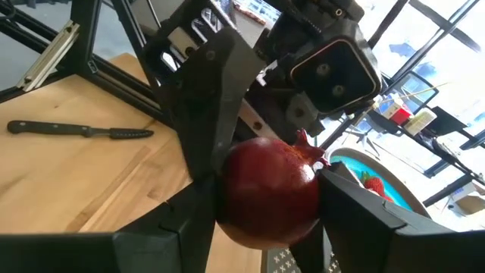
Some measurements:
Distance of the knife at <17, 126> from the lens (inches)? 14 in
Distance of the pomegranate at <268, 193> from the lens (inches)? 3 in
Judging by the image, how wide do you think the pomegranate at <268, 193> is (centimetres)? 4 cm
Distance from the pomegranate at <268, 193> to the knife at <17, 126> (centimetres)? 45 cm
